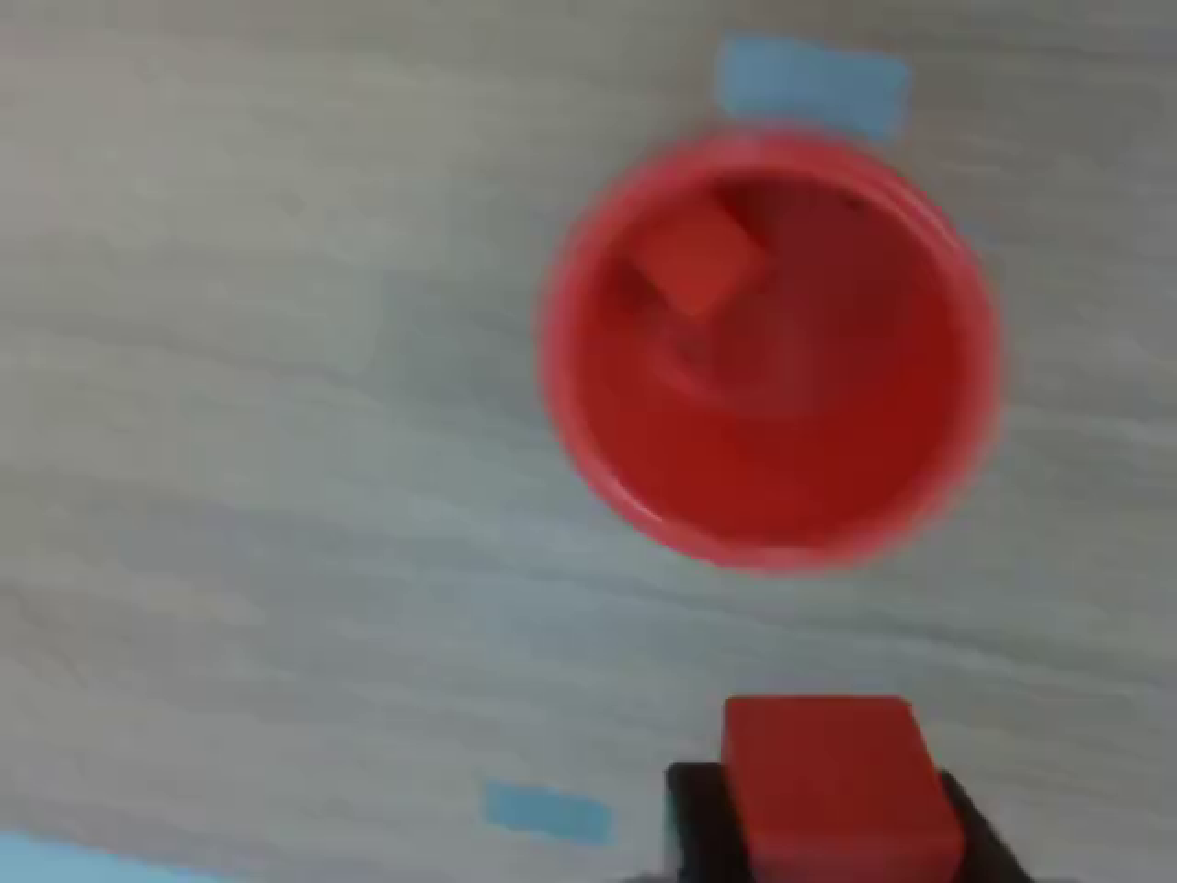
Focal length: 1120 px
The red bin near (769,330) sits 301 mm from the camera.
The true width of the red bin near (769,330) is 93 mm.
